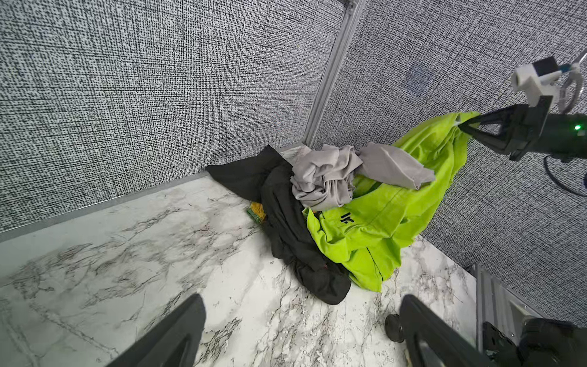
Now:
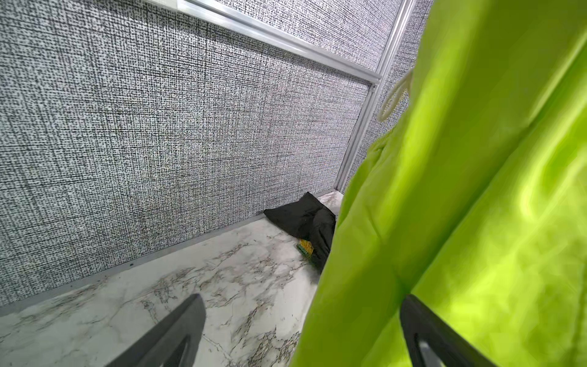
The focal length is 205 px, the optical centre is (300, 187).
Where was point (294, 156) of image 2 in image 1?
[246, 96]
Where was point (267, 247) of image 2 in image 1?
[206, 213]
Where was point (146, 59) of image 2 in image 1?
out of view
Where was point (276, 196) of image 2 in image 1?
[226, 149]
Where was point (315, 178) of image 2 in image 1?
[277, 129]
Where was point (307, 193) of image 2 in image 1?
[268, 146]
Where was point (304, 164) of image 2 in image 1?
[261, 108]
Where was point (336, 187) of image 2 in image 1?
[304, 141]
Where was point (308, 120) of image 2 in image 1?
[262, 45]
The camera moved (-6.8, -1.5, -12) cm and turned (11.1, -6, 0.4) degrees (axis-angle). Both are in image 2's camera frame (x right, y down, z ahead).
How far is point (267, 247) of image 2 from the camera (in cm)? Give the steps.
Match in image 1: (206, 213)
Lens distortion: small
Corrected for the turn = (206, 213) rotated by (-11.1, 6, -0.4) degrees = (228, 254)
Parallax in x = 228 - 267 = -39 px
Pixels from centre = 228 - 300 = -72 px
Depth = (focal length * move right - pixels from centre * move ahead) / parallax = (205 * (-6.8) - (-72) * (-12)) / (-39) = (-1394 - 864) / (-39) = -2258 / (-39) = 57.9 cm
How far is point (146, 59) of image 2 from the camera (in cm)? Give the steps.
Match in image 1: out of view, so can't triangulate
Estimated depth ≈ 33.8 cm
